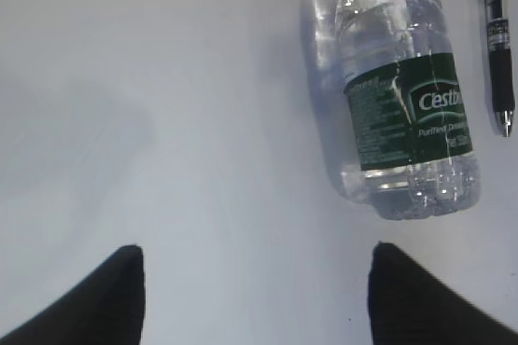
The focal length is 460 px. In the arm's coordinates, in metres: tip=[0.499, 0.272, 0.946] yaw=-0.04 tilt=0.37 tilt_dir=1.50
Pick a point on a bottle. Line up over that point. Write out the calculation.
Bottle: at (420, 172)
Spot straight below the gripper: (249, 207)
Offset right in the image ≈ 0.087 m
Offset up in the image ≈ 0.025 m
Image right, in the arm's axes = (cos(yaw), sin(yaw)) = (cos(-0.04), sin(-0.04)) = (0.999, -0.040)
Image up, in the arm's axes = (-sin(yaw), cos(yaw)) = (0.040, 0.999)
Move = offset right * image right + offset up * image up = 0.087 * (0.999, -0.040) + 0.025 * (0.040, 0.999) = (0.088, 0.021) m
Goal = tip + move = (0.499, 0.272) + (0.088, 0.021) = (0.587, 0.293) m
Length of the move = sqrt(0.088^2 + 0.021^2) = 0.090 m
Lined up to begin with (within 0.02 m)? 0.090 >= 0.02, so no
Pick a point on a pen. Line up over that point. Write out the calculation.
Pen: at (501, 78)
Spot straight below the gripper: (249, 207)
Offset right in the image ≈ 0.156 m
Offset up in the image ≈ 0.081 m
Image right, in the arm's axes = (cos(yaw), sin(yaw)) = (cos(-0.04), sin(-0.04)) = (0.999, -0.040)
Image up, in the arm's axes = (-sin(yaw), cos(yaw)) = (0.040, 0.999)
Move = offset right * image right + offset up * image up = 0.156 * (0.999, -0.040) + 0.081 * (0.040, 0.999) = (0.159, 0.075) m
Goal = tip + move = (0.499, 0.272) + (0.159, 0.075) = (0.658, 0.347) m
Length of the move = sqrt(0.159^2 + 0.075^2) = 0.176 m
Lined up to begin with (within 0.02 m)? 0.176 >= 0.02, so no
